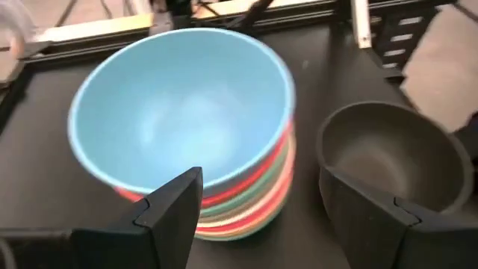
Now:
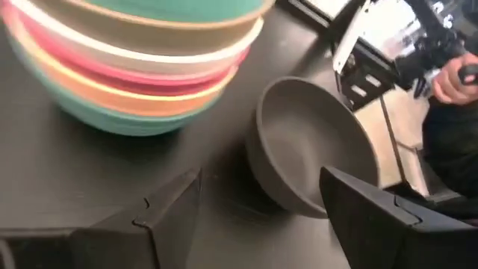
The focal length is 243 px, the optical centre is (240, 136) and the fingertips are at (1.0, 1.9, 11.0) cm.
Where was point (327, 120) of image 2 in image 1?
[386, 123]
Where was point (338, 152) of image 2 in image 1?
[414, 149]
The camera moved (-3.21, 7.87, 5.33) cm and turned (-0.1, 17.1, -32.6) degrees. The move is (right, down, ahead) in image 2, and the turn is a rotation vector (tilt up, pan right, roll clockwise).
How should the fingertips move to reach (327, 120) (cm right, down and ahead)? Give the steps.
Match in image 1: (386, 123)
Lens distortion: small
Corrected for the turn = (386, 123) rotated by (0.1, -17.1, 32.6) degrees = (290, 177)
Shift in y = 177 - 120 = 57 px
Pixels from centre = 177 - 136 = 41 px
Depth = (focal length * move down - pixels from centre * move ahead) / shift = (243 * 7.87 - 41 * 5.33) / 57 = (1912.41 - 218.53) / 57 = 1693.88 / 57 = 29.7 cm
Right of the camera = (x - centre x) * depth / focal length = (327 - 240) * 29.7 / 243 = 10.6 cm
Down from the camera = (y - centre y) * depth / focal length = (120 - 136) * 29.7 / 243 = -2.0 cm
Offset = (right, down, depth) - fingertips = (10.6, -2.0, 29.7) - (1.0, 1.9, 11.0) = (9.6, -3.9, 18.7) cm
Between the fingers? no
